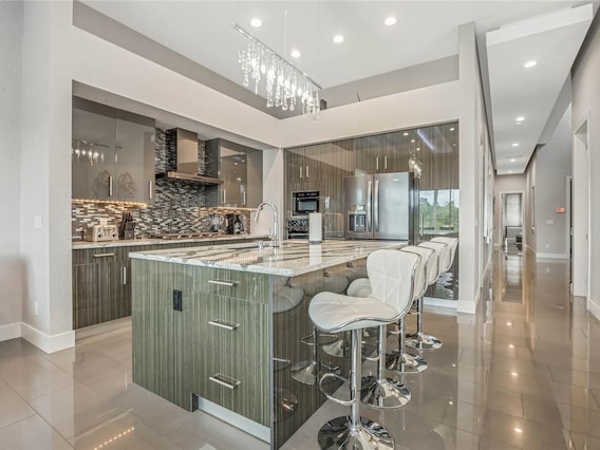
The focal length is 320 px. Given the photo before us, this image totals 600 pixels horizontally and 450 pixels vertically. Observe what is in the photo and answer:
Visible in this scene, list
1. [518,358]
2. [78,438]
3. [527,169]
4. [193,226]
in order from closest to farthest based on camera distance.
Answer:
[78,438] → [518,358] → [193,226] → [527,169]

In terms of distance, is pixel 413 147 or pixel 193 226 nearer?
pixel 413 147

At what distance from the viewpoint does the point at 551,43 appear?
3.74m

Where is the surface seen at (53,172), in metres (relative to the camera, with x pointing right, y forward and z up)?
(-2.16, 2.83, 0.46)

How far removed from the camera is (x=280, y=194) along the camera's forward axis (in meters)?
5.78

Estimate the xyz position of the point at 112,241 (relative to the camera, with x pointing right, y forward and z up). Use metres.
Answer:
(-2.19, 3.76, -0.19)

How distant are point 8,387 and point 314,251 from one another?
2266 millimetres

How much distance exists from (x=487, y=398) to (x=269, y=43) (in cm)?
439

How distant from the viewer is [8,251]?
3127 mm

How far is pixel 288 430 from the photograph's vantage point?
1.66m

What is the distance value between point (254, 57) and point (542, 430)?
330 centimetres

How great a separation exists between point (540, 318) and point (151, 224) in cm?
515

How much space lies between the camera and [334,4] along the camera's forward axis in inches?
134

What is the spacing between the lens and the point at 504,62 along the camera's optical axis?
13.7 feet

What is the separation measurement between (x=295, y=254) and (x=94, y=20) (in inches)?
141

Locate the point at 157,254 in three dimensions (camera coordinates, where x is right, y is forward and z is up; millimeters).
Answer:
(-922, 2083, -189)

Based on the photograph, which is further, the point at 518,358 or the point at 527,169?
the point at 527,169

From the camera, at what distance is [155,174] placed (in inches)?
177

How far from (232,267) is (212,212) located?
168 inches

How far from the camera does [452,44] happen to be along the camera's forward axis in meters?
4.16

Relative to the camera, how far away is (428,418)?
1.81 m

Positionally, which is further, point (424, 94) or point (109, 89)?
point (424, 94)

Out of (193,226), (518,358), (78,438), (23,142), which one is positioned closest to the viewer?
(78,438)
